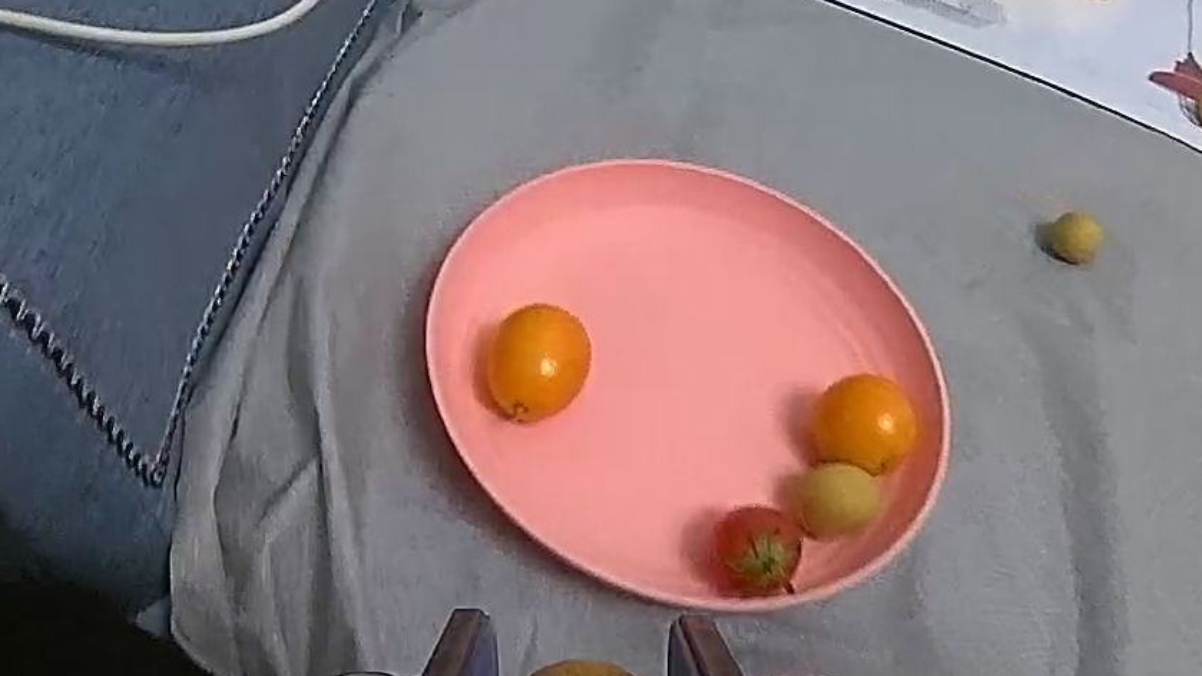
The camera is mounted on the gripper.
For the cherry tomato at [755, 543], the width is 1.1 inches.
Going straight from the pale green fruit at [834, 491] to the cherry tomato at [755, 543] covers 1.7 inches.
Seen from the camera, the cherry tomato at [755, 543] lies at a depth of 13.6 inches.
